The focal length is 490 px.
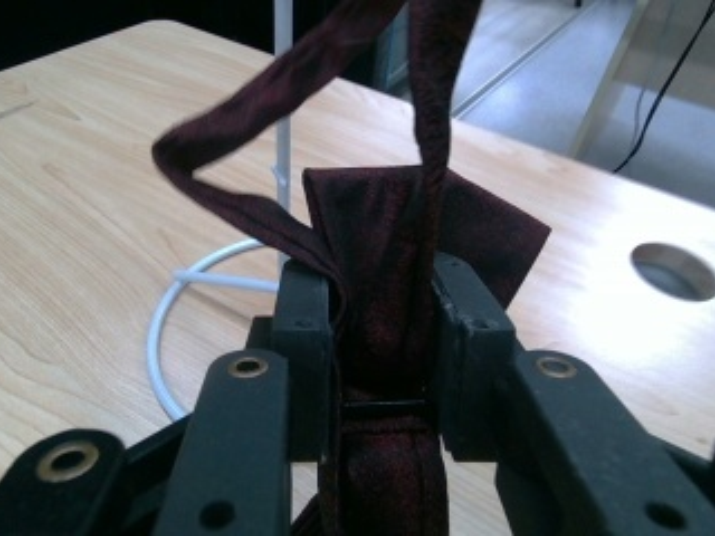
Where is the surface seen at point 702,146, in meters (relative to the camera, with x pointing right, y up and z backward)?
(1.190, 0.421, -1.724)

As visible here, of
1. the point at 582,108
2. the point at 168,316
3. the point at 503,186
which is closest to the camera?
the point at 168,316

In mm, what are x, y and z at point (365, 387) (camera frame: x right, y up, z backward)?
(1, -22, -90)

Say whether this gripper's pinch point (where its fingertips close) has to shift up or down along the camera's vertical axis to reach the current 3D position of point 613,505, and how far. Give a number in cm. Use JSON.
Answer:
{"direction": "down", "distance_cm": 1.7}

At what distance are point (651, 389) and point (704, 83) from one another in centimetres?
126.2

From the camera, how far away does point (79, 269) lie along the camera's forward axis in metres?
0.263

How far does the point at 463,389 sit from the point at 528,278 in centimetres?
22.5

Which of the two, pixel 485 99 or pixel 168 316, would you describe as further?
pixel 485 99

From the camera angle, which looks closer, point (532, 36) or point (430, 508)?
point (430, 508)

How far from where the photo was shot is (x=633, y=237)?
31.8 centimetres

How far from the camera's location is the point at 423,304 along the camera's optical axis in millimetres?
88

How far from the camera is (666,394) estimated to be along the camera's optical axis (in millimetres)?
239

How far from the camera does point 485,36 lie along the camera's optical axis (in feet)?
7.952

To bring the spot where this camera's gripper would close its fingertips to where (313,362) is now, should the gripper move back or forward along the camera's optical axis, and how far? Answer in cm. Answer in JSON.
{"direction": "back", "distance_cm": 3.9}

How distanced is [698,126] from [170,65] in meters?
1.998

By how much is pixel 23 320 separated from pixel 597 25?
3.063m

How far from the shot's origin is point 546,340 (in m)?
0.256

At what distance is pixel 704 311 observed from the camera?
0.913ft

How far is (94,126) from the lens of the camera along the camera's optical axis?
0.370 m

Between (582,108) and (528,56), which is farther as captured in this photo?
(528,56)

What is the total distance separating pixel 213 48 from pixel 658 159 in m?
1.637

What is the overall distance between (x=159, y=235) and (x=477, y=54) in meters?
2.289

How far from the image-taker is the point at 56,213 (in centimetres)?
29.6

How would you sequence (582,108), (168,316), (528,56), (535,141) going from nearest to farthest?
1. (168,316)
2. (535,141)
3. (582,108)
4. (528,56)

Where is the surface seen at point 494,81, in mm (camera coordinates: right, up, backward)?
(573, 782, -2057)

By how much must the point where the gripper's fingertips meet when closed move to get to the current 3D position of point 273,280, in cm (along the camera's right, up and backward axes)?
(-5.0, 0.0, -15.6)

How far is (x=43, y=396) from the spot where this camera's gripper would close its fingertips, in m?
0.180
